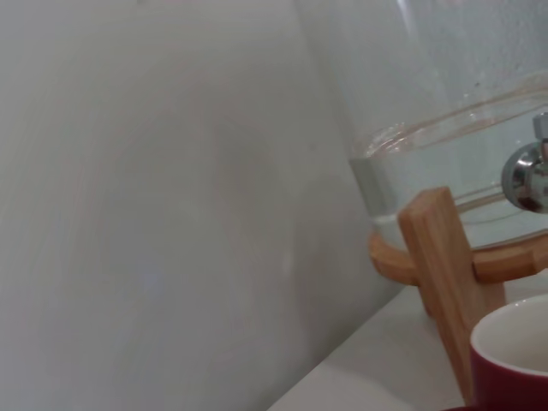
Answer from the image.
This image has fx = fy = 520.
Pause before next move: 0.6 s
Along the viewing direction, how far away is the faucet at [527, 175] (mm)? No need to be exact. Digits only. 239
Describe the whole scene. A clear container partly filled with liquid sits in a wooden stand on a white surface, with a metal tap at the right edge. A cup that is red outside and white inside is in the lower right corner. A plain, pale wall fills most of the left side, and the view is tilted.
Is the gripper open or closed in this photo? Can't tell; no gripper is clearly visible
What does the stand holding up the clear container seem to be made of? Light brown wood
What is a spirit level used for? It is used to check whether a surface is perfectly horizontal or vertical.
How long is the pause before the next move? 0.6 s
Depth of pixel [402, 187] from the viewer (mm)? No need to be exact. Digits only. 286
